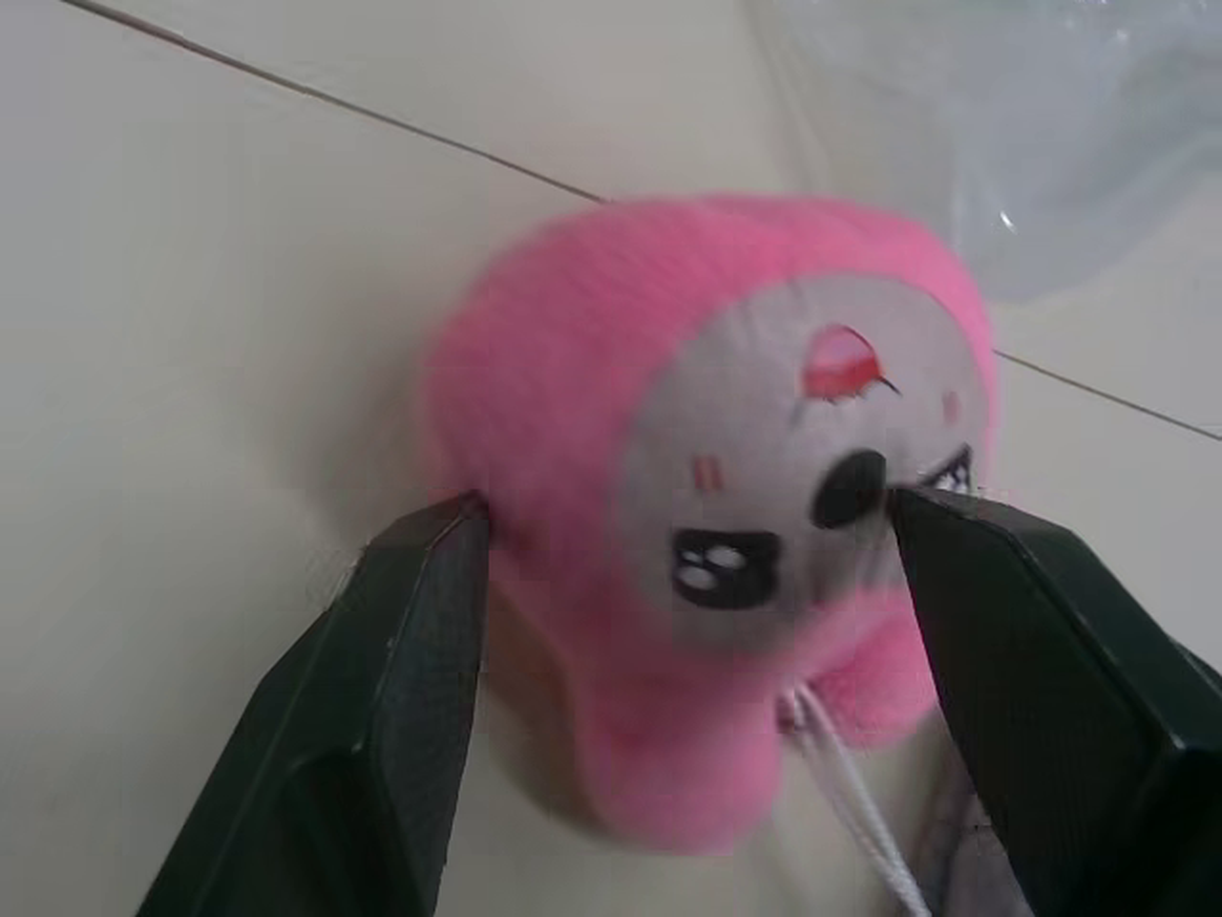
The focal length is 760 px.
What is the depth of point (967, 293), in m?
0.111
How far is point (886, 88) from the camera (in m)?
0.187
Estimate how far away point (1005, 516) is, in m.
0.082
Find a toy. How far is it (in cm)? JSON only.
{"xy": [736, 499], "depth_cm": 8.9}
